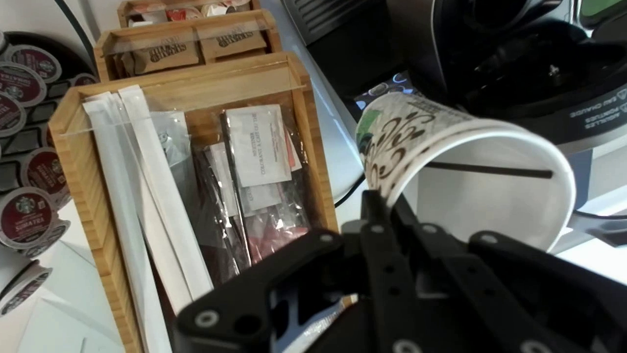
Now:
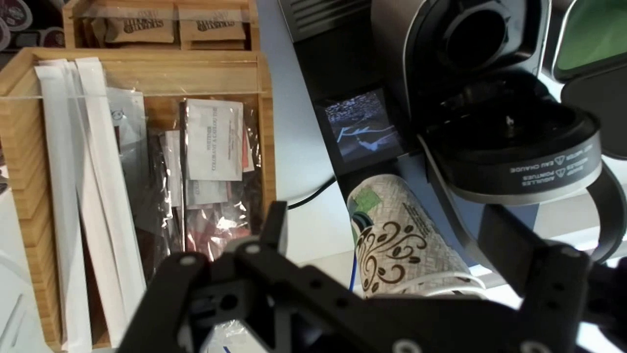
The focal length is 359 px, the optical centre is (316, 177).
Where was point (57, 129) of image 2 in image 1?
[111, 159]
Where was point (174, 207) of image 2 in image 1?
[231, 216]
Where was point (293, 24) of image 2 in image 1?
[304, 28]
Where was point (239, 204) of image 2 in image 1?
[293, 203]
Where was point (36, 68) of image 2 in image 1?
[84, 105]
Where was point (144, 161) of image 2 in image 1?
[192, 179]
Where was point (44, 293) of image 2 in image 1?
[124, 320]
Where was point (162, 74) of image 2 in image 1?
[199, 89]
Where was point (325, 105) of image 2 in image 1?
[354, 94]
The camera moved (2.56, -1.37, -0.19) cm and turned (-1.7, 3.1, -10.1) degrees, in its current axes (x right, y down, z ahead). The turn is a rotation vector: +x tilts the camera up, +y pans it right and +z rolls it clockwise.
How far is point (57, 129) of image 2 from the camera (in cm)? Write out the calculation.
Match in image 1: (111, 159)
Lens distortion: small
Corrected for the turn = (111, 159) rotated by (1.7, -3.1, 10.1) degrees = (91, 109)
Shift in x = 91 - 57 = 34 px
Pixels from centre = 91 - 316 = -225 px
Depth = (focal length · move right - pixels from centre · move ahead) / shift = (359 · 2.56 - (-225) · (-0.19)) / 34 = (919.04 - 42.75) / 34 = 876.29 / 34 = 25.8 cm
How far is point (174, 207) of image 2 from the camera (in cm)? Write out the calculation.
Match in image 1: (231, 216)
Lens distortion: small
Corrected for the turn = (231, 216) rotated by (1.7, -3.1, 10.1) degrees = (206, 188)
Shift in x = 206 - 174 = 32 px
Pixels from centre = 206 - 316 = -110 px
Depth = (focal length · move right - pixels from centre · move ahead) / shift = (359 · 2.56 - (-110) · (-0.19)) / 32 = (919.04 - 20.9) / 32 = 898.14 / 32 = 28.1 cm
